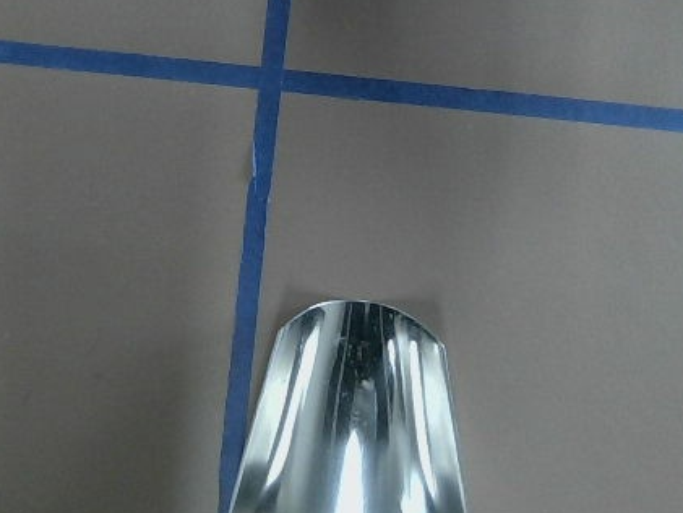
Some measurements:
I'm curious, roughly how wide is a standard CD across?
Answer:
A standard CD is about 12 centimetres across.
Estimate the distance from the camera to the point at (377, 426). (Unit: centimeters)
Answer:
31.9
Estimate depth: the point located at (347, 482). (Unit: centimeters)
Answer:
31.5
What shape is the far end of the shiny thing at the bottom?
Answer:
Its far end is rounded, like a shallow arch.
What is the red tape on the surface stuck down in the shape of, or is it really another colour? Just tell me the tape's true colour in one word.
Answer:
Blue
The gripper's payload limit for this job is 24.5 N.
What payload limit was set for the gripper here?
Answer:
24.5 N
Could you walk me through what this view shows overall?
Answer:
A plain, dull grey-brown surface is marked with strips of blue tape that cross near the top left. A shiny, silvery object with a curved end pokes in from the bottom of the view, with bright streaks of reflected light along it.
